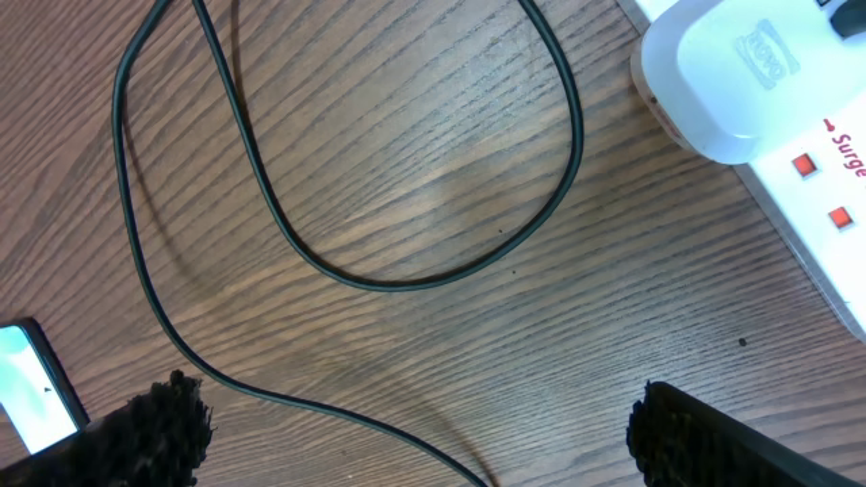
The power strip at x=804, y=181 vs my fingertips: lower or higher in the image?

Higher

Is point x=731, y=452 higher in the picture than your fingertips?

No

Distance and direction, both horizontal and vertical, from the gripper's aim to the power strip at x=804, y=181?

12.6 cm to the right; 2.8 cm up

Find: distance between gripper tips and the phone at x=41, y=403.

Roughly 38.5 cm

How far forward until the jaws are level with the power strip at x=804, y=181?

Roughly 7.1 cm

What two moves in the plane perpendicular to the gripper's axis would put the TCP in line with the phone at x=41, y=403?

29.4 cm to the left; 17.7 cm down

